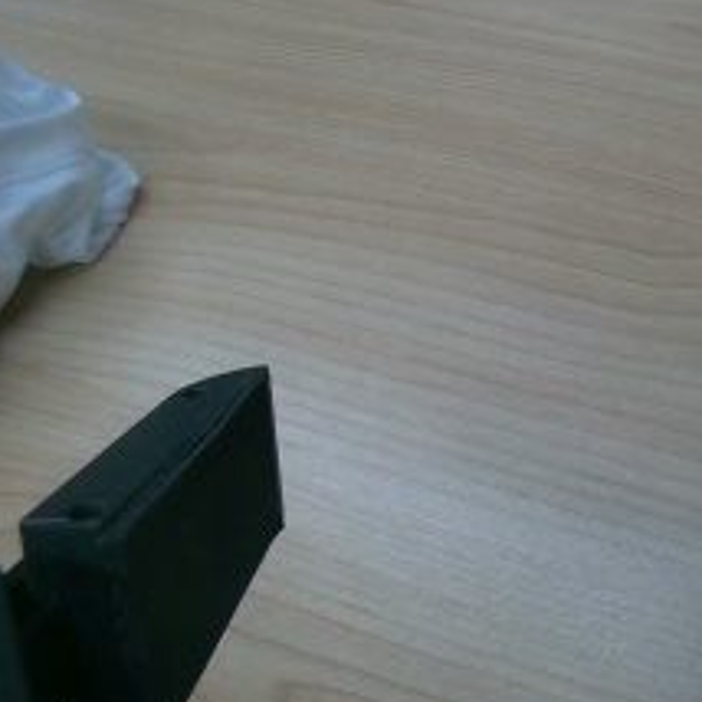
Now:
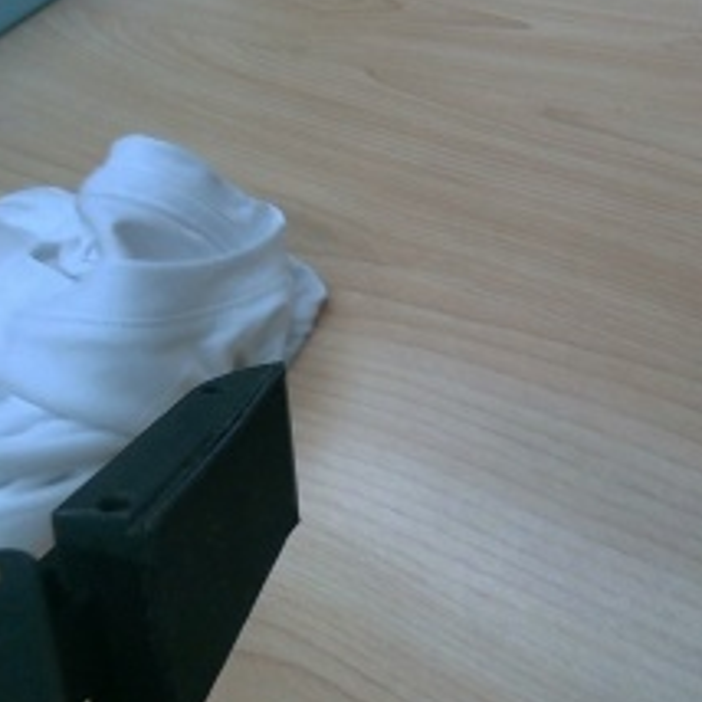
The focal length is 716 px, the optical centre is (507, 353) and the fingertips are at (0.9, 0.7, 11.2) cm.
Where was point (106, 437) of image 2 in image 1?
out of view
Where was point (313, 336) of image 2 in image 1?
[127, 225]
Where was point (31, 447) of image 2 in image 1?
out of view
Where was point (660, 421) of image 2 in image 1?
[477, 265]
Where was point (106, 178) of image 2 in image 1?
out of view
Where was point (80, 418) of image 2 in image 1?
out of view
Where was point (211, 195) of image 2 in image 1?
out of view
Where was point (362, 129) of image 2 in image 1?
[184, 29]
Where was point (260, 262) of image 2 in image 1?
[47, 138]
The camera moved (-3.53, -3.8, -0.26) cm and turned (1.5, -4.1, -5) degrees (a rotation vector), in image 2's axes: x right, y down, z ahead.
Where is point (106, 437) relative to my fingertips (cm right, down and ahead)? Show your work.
In image 1: out of view, so can't triangulate
Estimated depth ≈ 17.9 cm
Right of the camera = (x - centre x) * depth / focal length = (106 - 507) * 17.9 / 716 = -10.0 cm
Down from the camera = (y - centre y) * depth / focal length = (437 - 353) * 17.9 / 716 = 2.1 cm
From the fingertips = (right, down, depth) - fingertips = (-10.0, 2.1, 17.9) - (0.9, 0.7, 11.2) = (-10.9, 1.4, 6.7) cm
If I closed now, would that point be between the fingertips? no
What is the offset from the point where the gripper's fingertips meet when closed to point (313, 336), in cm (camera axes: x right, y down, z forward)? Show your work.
In image 1: (127, 225)
Lens distortion: small
Corrected for the turn = (127, 225) rotated by (-1.5, 4.1, 5) degrees = (203, 219)
Shift in y = 219 - 336 = -117 px
Pixels from centre = 219 - 353 = -134 px
Depth = (focal length * move down - pixels from centre * move ahead) / shift = (716 * (-3.8) - (-134) * (-0.26)) / (-117) = (-2720.8 - 34.84) / (-117) = -2755.64 / (-117) = 23.6 cm
Right of the camera = (x - centre x) * depth / focal length = (313 - 507) * 23.6 / 716 = -6.4 cm
Down from the camera = (y - centre y) * depth / focal length = (336 - 353) * 23.6 / 716 = -0.6 cm
From the fingertips = (right, down, depth) - fingertips = (-6.4, -0.6, 23.6) - (0.9, 0.7, 11.2) = (-7.3, -1.3, 12.4) cm
If I closed now, would that point be between the fingertips? no
